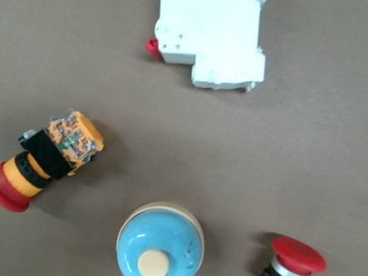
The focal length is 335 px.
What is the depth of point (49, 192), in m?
0.25
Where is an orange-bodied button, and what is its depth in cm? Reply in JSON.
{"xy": [46, 160], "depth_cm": 21.6}
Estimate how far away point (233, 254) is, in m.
0.25
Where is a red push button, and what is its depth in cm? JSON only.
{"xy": [298, 255], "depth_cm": 21.9}
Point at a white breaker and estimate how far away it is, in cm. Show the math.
Position in the image: (214, 22)
Opposite edges: (159, 17), (259, 25)
Span in pixels = √((259 − 159)² + (25 − 17)²) = 100 px
Real span ≈ 6.0 cm
Distance = focal length × real span ÷ span in pixels = 335 × 6.0 ÷ 100 = 20.1 cm
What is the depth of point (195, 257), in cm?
22.4
